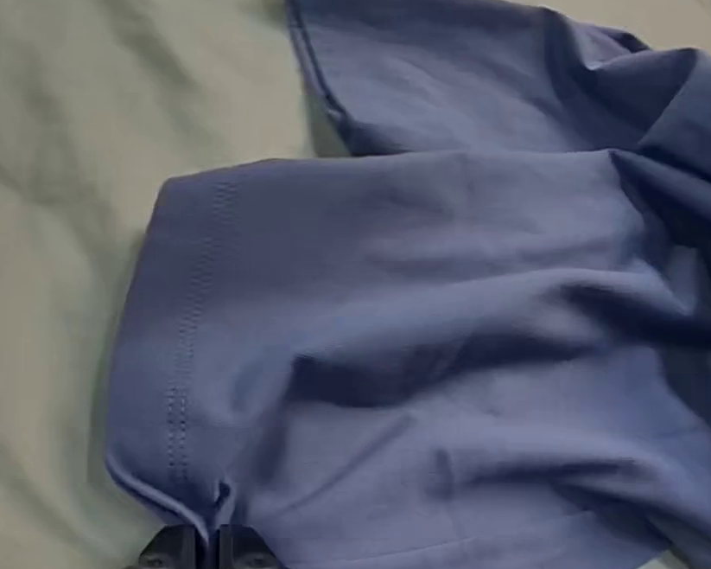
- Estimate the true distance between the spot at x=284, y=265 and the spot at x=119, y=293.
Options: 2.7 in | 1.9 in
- 1.9 in
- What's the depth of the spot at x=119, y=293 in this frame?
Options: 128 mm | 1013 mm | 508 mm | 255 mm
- 128 mm
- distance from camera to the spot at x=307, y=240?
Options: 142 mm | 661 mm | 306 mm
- 142 mm
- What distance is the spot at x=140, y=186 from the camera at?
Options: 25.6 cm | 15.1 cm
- 15.1 cm
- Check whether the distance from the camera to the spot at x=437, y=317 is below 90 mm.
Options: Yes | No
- No
